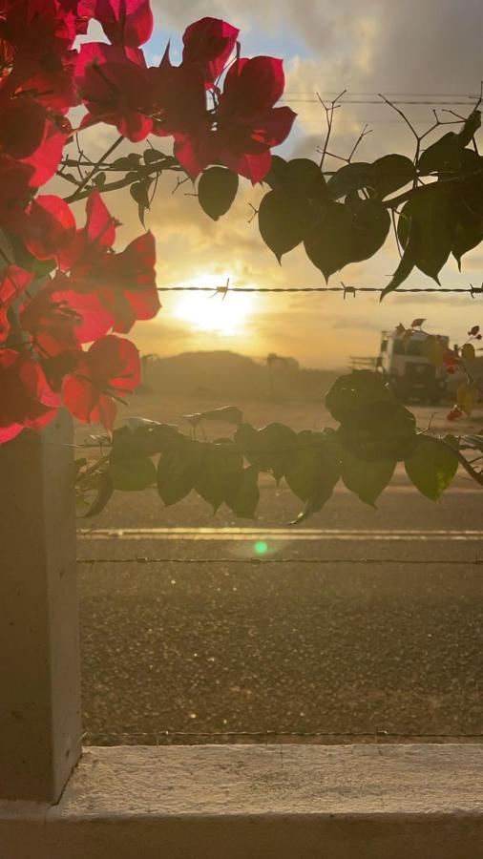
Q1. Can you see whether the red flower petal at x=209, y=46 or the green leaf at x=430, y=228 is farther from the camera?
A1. The green leaf

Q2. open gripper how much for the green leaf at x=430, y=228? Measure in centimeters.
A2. 4.3 centimeters

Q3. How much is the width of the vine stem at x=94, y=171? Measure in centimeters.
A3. 0.4 centimeters

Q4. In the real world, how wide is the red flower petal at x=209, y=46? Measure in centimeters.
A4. 3.1 centimeters

